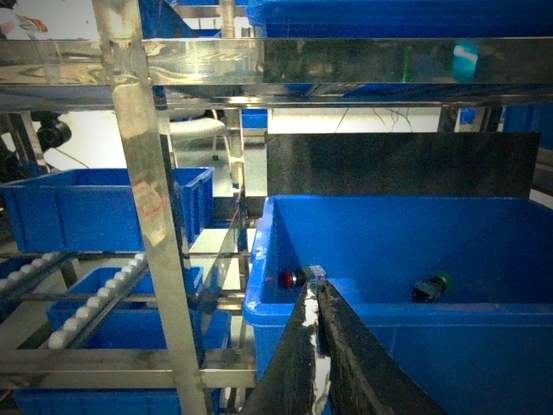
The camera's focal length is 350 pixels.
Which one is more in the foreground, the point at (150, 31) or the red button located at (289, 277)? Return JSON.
{"answer": "point at (150, 31)"}
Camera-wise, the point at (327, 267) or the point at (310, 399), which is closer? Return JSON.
{"answer": "point at (310, 399)"}
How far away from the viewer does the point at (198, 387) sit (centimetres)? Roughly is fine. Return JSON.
{"answer_cm": 47}
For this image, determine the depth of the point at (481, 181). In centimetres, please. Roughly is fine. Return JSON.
{"answer_cm": 62}
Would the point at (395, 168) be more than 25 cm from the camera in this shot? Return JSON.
{"answer": true}
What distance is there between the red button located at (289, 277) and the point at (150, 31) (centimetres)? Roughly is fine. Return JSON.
{"answer_cm": 43}
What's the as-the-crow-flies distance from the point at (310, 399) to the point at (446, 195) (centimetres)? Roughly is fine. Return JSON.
{"answer_cm": 62}
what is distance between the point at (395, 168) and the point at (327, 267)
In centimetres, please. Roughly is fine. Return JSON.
{"answer_cm": 22}
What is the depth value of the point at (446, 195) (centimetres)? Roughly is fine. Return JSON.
{"answer_cm": 62}
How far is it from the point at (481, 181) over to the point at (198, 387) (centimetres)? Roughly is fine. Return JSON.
{"answer_cm": 57}
